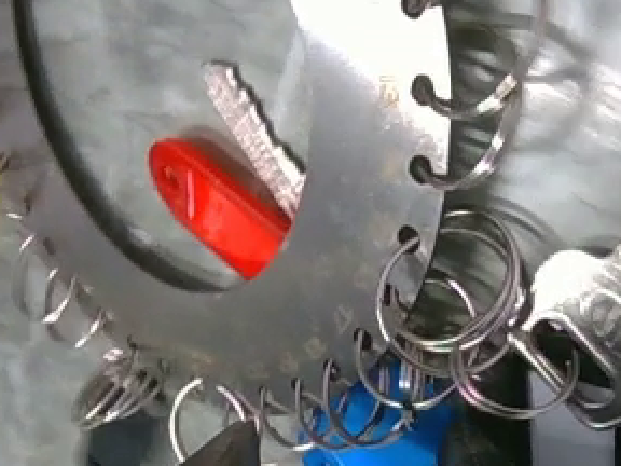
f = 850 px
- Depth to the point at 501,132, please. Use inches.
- About 5in
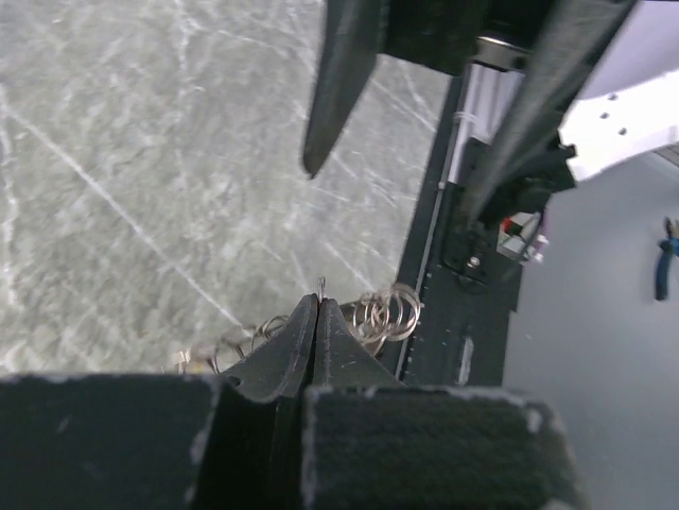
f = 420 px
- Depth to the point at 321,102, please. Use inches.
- About 5in
